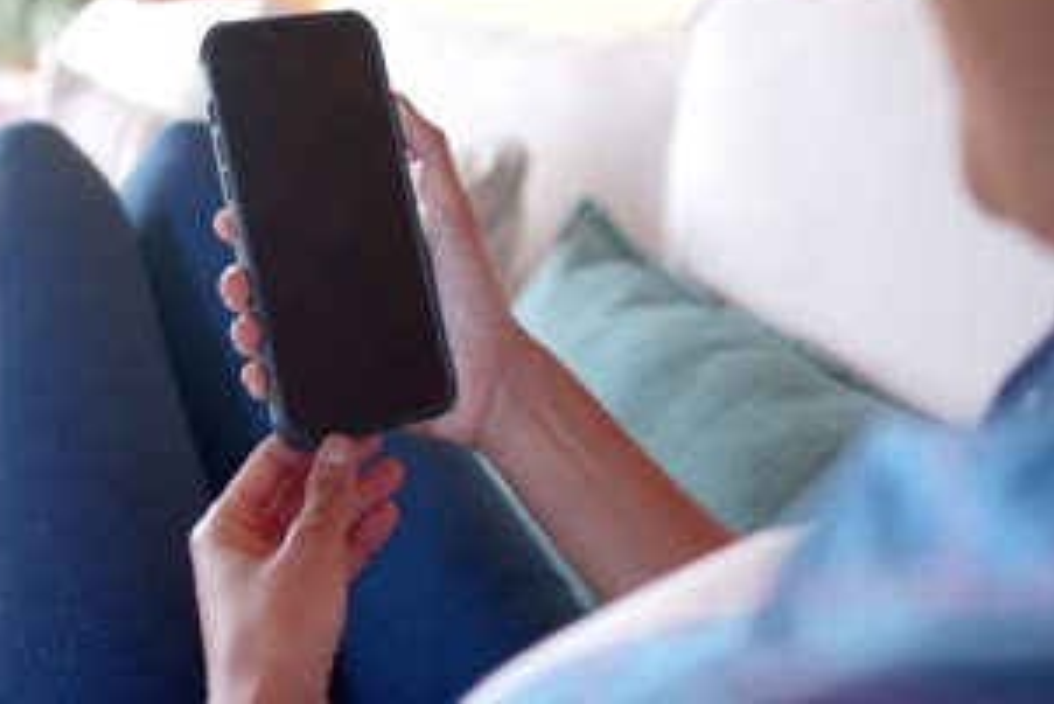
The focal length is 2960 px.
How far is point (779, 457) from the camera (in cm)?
231.9
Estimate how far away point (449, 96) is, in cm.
351.1
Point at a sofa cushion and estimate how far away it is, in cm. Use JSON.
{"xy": [849, 190], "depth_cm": 253.5}
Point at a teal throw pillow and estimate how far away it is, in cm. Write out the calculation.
Location: (691, 373)
Edge pixels: (544, 260), (821, 471)
Apparent span = sqrt((821 - 544)**2 + (471 - 260)**2) = 348 px
True span ~ 29.3 cm
Distance from the camera = focal length * true span / apparent span = 2960 * 29.3 / 348 = 249.2 cm
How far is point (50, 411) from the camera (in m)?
2.447
